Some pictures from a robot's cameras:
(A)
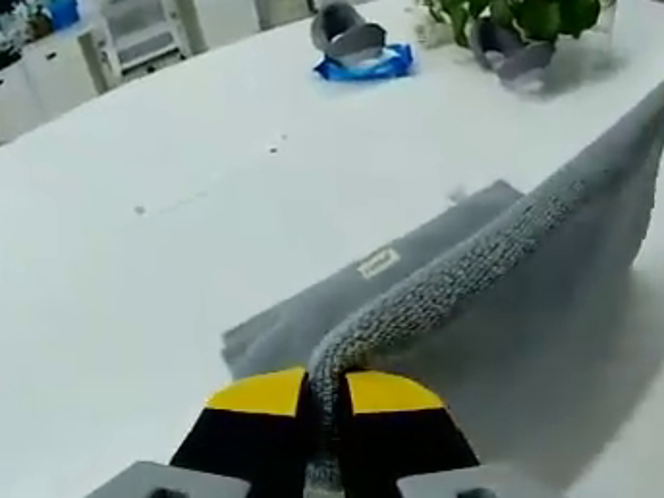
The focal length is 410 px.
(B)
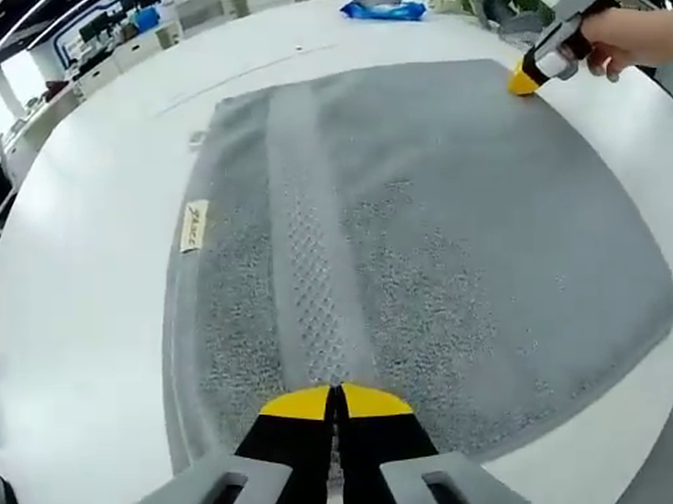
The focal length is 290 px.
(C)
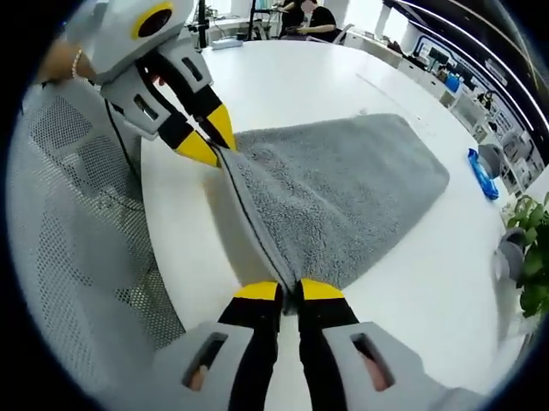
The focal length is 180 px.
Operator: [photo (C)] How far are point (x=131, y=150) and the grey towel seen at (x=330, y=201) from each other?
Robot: 27.6 cm
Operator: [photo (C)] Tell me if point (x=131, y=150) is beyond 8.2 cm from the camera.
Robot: yep
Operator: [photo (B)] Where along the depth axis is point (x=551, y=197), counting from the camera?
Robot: 15.2 cm
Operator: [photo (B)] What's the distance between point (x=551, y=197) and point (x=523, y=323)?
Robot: 9.7 cm
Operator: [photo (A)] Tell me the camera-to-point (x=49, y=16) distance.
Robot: 238.4 cm
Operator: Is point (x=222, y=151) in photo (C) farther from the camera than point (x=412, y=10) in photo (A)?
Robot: nope
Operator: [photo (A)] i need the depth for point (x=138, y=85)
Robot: 85.7 cm
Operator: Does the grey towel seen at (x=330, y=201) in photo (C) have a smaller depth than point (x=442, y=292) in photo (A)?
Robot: nope
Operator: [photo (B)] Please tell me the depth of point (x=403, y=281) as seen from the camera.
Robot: 13.8 cm
